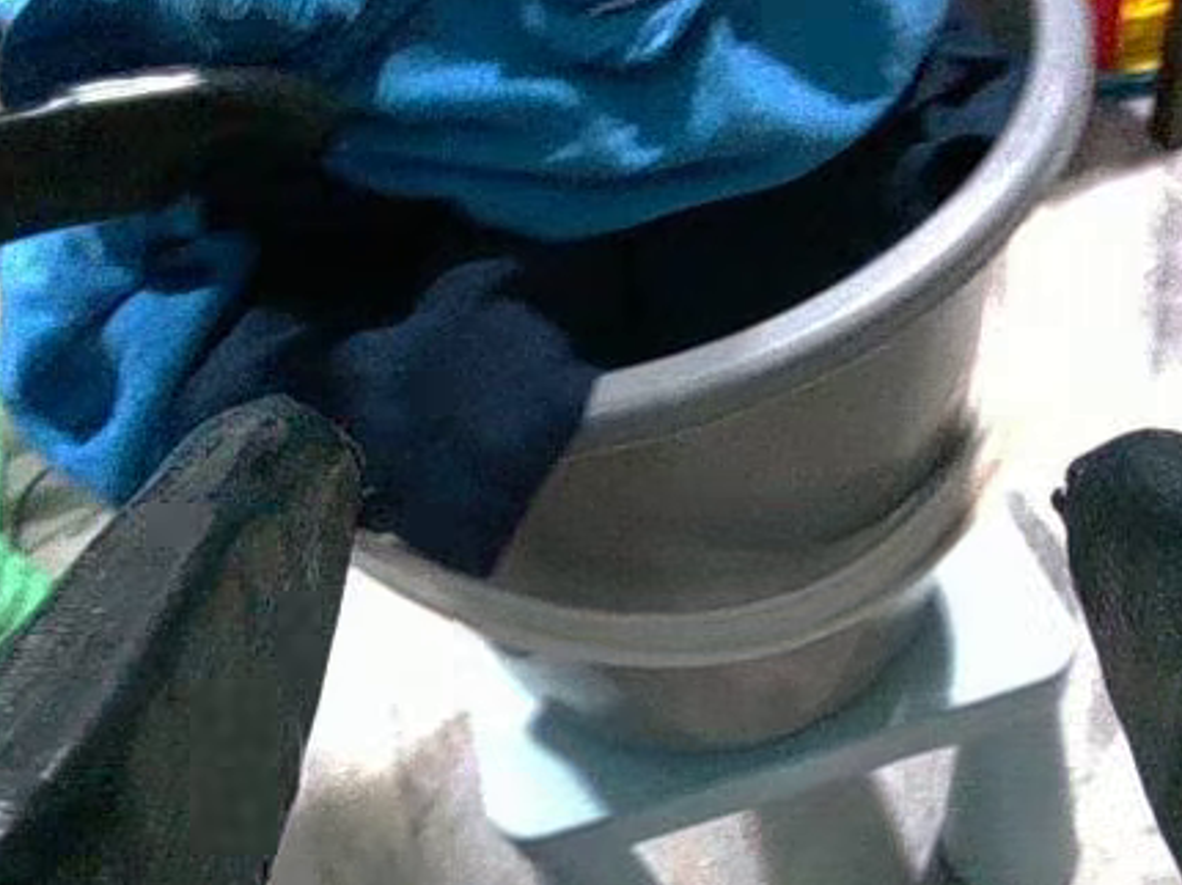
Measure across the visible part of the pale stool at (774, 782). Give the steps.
Real size ≈ 27.3 cm
Opposite edges: (522, 851), (1058, 706)
Size in the image = √((1058 − 522)² + (851 − 706)²) = 555 px
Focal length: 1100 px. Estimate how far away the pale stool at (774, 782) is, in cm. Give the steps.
Depth = focal length × real size ÷ size in the image = 1100 × 27.3 ÷ 555 = 54.1 cm
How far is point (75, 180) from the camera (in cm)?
21.9
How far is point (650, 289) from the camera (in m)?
0.294
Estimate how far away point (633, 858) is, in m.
0.618
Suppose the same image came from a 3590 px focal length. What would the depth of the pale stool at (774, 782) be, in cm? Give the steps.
Depth = focal length × real size ÷ size in the image = 3590 × 27.3 ÷ 555 = 176.6 cm
